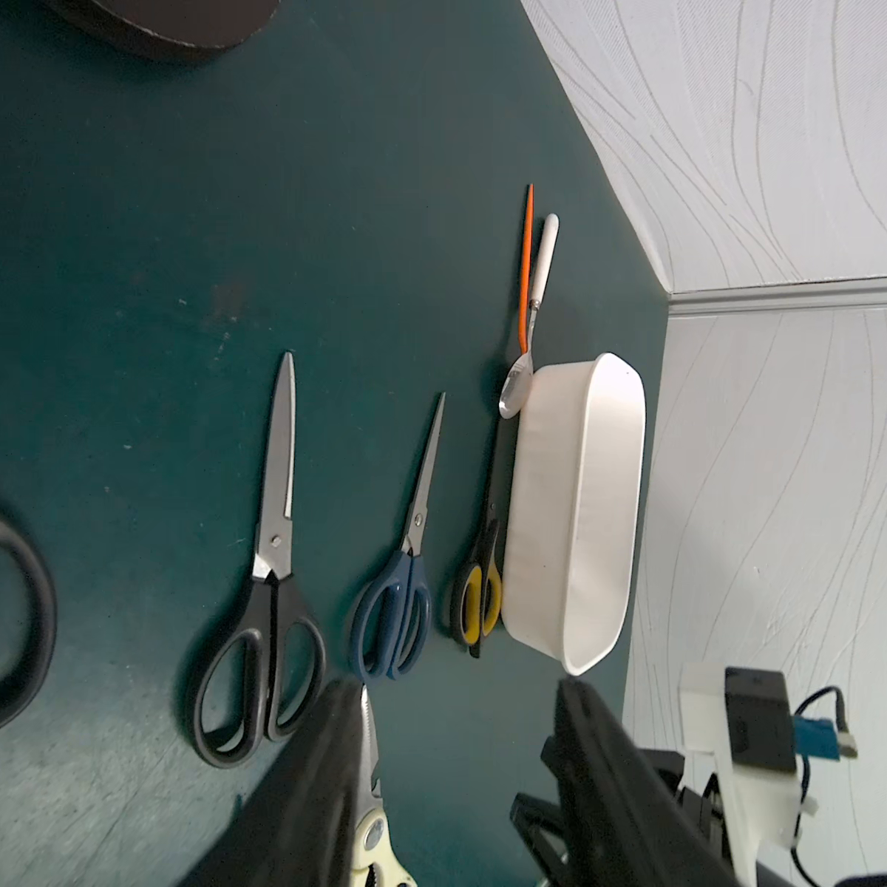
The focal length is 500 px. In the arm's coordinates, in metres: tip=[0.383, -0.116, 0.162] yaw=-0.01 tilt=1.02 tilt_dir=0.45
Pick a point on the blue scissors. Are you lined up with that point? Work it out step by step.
Blue scissors: pixel (398, 593)
Going straight down, the gripper lands at: (121, 559)
Offset right in the image ≈ 0.139 m
Offset up in the image ≈ -0.056 m
Image right, in the arm's axes = (cos(yaw), sin(yaw)) = (cos(-0.01), sin(-0.01)) = (1.000, -0.010)
Image up, in the arm's axes = (-sin(yaw), cos(yaw)) = (0.010, 1.000)
Move = offset right × image right + offset up × image up = 0.139 × (1.000, -0.010) + (-0.056) × (0.010, 1.000) = (0.138, -0.057) m
Target = tip + move = (0.383, -0.116) + (0.138, -0.057) = (0.521, -0.173) m
Distance to move = √(0.138² + (-0.057)²) = 0.149 m
Lined up (within 0.02 m)? 0.149 ≥ 0.02, so no
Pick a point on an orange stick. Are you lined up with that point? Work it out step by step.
Orange stick: pixel (525, 340)
Going straight down, the gripper lands at: (121, 559)
Offset right in the image ≈ 0.288 m
Offset up in the image ≈ 0.093 m
Image right, in the arm's axes = (cos(yaw), sin(yaw)) = (cos(-0.01), sin(-0.01)) = (1.000, -0.010)
Image up, in the arm's axes = (-sin(yaw), cos(yaw)) = (0.010, 1.000)
Move = offset right × image right + offset up × image up = 0.288 × (1.000, -0.010) + 0.093 × (0.010, 1.000) = (0.289, 0.090) m
Target = tip + move = (0.383, -0.116) + (0.289, 0.090) = (0.672, -0.026) m
Distance to move = √(0.289² + 0.090²) = 0.303 m
Lined up (within 0.02 m)? 0.303 ≥ 0.02, so no
